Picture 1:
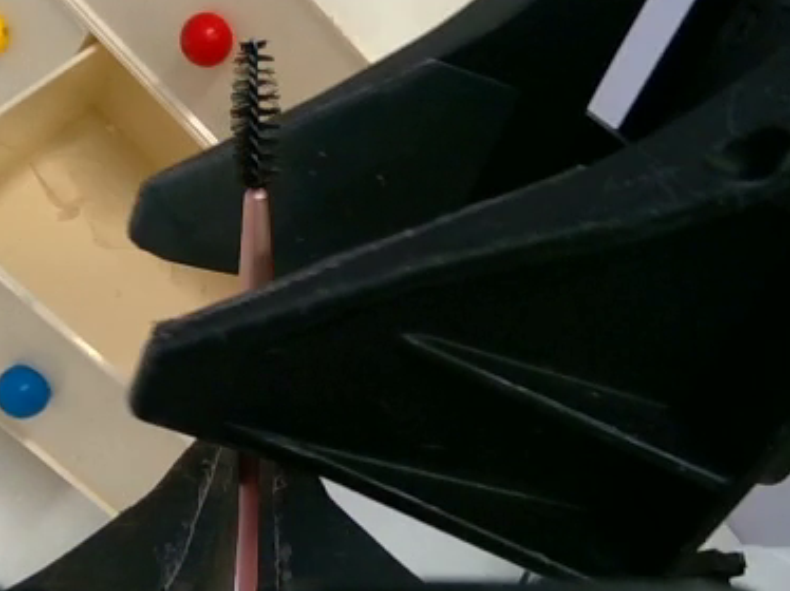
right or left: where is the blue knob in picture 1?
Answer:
Left
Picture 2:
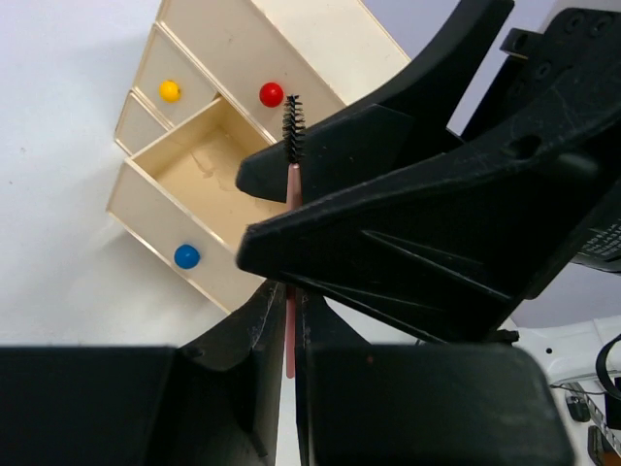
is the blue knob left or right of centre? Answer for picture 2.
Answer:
Left
